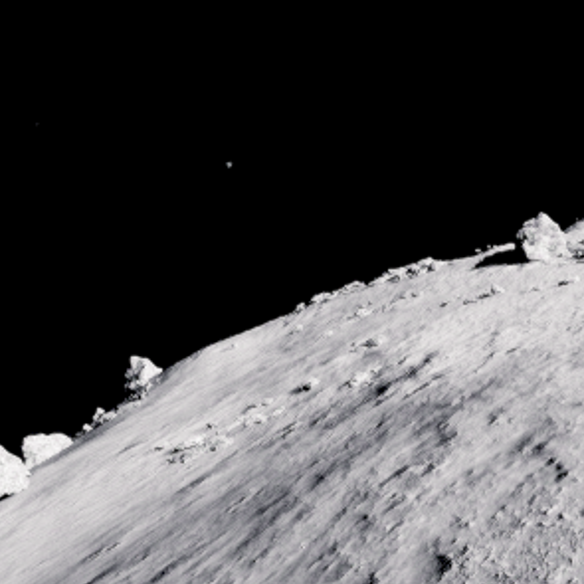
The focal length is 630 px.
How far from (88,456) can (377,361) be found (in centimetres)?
1478

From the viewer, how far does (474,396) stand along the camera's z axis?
46.6 ft

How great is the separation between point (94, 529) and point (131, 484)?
3.93m

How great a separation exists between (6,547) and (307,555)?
1710 cm

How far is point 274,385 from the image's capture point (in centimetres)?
3225

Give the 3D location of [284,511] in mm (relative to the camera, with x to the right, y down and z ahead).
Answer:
(-91, 4225, 11954)

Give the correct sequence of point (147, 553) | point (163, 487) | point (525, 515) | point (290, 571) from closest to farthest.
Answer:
point (525, 515) < point (290, 571) < point (147, 553) < point (163, 487)

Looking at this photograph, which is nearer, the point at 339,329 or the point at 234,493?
the point at 234,493

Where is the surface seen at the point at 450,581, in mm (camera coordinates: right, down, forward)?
(1644, 3017, 6187)

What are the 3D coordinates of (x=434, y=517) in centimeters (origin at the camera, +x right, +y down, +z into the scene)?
(191, 304, 806)

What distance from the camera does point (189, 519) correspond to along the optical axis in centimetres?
1546

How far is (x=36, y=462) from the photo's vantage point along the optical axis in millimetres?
47035

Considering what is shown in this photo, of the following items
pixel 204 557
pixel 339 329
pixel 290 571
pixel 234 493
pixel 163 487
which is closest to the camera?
pixel 290 571

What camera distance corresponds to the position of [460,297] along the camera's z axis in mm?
37355

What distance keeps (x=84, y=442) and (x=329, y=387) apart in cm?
2221

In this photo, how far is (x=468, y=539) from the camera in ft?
22.8

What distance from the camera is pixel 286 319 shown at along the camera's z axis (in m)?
56.4

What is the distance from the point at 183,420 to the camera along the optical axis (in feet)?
104

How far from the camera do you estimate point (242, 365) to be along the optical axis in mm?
45483

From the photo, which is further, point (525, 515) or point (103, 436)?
point (103, 436)

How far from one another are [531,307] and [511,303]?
2.34m

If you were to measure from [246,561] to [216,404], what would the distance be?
22.7m

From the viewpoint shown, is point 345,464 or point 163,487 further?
point 163,487
